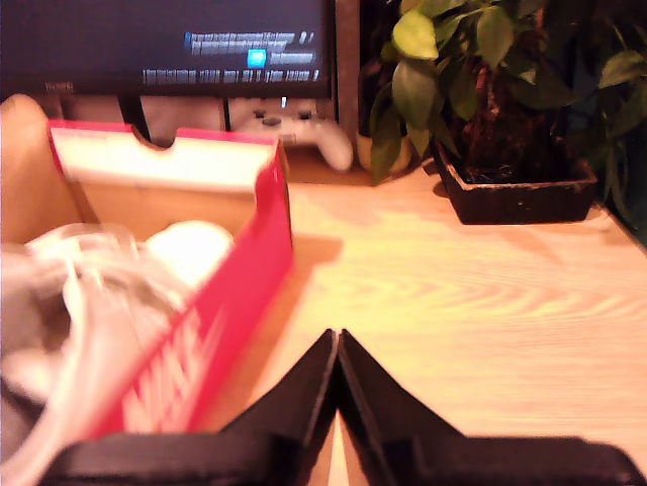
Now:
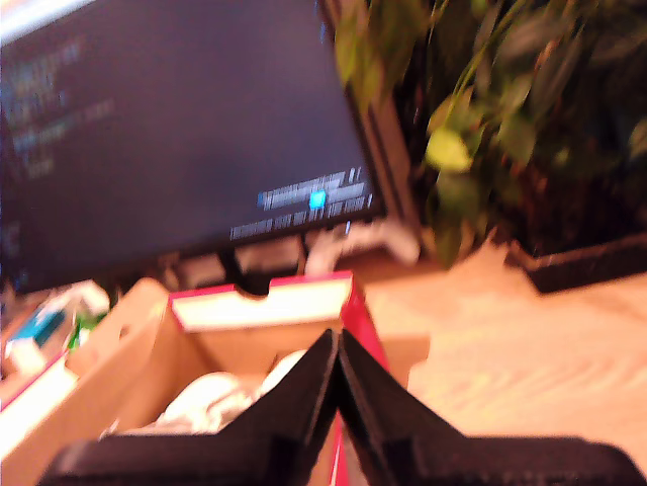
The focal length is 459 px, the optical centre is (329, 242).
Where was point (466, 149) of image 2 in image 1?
[434, 40]
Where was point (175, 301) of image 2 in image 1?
[55, 131]
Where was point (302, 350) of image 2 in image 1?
[201, 222]
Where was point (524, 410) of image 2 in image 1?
[424, 321]
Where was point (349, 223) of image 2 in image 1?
[285, 100]
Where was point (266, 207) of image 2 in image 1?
[194, 50]
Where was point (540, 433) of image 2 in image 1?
[436, 344]
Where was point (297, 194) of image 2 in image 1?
[234, 47]
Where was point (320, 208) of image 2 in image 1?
[259, 69]
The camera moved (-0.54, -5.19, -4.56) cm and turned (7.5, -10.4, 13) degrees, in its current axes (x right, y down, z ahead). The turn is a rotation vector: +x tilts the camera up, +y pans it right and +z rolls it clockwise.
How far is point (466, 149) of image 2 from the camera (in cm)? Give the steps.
In image 1: (434, 40)
Lens distortion: small
Corrected for the turn = (434, 40) rotated by (-7.5, 10.4, -13) degrees = (475, 72)
Disparity in y = 72 - 149 = -77 px
Pixels from centre = 72 - 242 = -170 px
Depth = (focal length * move down - pixels from centre * move ahead) / disparity = (459 * (-5.19) - (-170) * (-4.56)) / (-77) = (-2382.21 - 775.2) / (-77) = -3157.41 / (-77) = 41.0 cm
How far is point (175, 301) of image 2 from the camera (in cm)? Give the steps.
In image 1: (55, 131)
Lens distortion: small
Corrected for the turn = (55, 131) rotated by (-7.5, 10.4, -13) degrees = (151, 248)
Disparity in y = 248 - 301 = -53 px
Pixels from centre = 248 - 242 = 6 px
Depth = (focal length * move down - pixels from centre * move ahead) / disparity = (459 * (-5.19) - 6 * (-4.56)) / (-53) = (-2382.21 - (-27.36)) / (-53) = -2354.85 / (-53) = 44.4 cm
